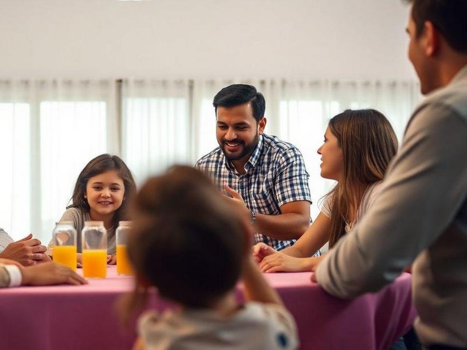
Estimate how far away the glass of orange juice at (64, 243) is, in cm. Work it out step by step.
Opposite edges: (64, 222), (65, 266)
Real span: about 13.6 cm
Span in pixels = sqrt((65 - 64)^2 + (266 - 222)^2) = 44 px
Focal length: about 700 px
Distance from the camera = focal length * real span / span in pixels = 700 * 13.6 / 44 = 216.4 cm
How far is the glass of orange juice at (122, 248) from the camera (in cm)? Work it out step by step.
Opposite edges: (122, 221), (124, 275)
Real span: about 16.9 cm
Span in pixels = sqrt((124 - 122)^2 + (275 - 221)^2) = 54 px
Distance from the camera = focal length * real span / span in pixels = 700 * 16.9 / 54 = 219.1 cm
